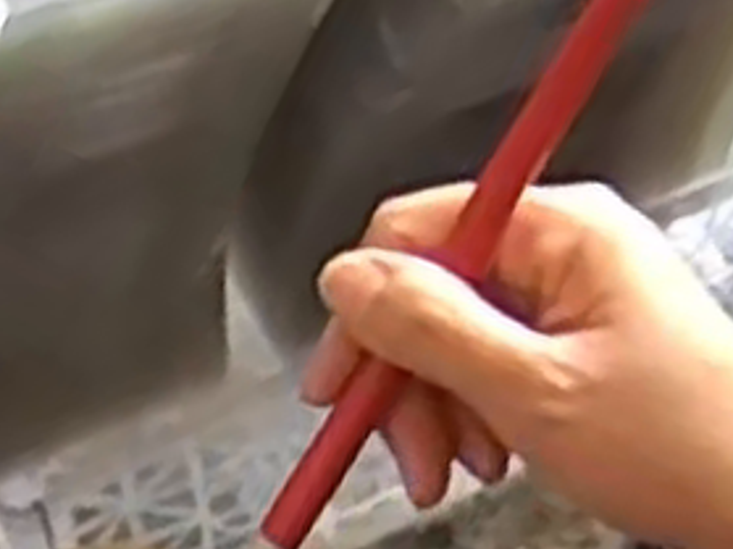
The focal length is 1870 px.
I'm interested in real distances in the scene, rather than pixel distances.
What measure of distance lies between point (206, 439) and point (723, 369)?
54.0 centimetres

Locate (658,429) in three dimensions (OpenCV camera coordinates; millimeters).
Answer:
(62, 33, 397)

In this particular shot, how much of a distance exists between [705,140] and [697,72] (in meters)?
0.081

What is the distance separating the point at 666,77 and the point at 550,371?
468 mm

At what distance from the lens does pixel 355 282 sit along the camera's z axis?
0.410 m

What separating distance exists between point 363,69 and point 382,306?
307mm

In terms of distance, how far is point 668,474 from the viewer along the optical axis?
39.8 cm

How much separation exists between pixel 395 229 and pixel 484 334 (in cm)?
3.7

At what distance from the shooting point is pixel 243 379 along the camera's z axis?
0.897m

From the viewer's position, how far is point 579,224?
0.412 m

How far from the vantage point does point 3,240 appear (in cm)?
65.1

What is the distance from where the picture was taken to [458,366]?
39.9cm

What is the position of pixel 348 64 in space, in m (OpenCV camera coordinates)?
(-0.007, -0.079, 0.701)

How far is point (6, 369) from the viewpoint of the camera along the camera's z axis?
2.436ft

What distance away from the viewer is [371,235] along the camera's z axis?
426 millimetres

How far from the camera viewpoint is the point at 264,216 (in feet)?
2.607

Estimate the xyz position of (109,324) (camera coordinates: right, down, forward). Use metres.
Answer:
(-0.100, 0.019, 0.747)
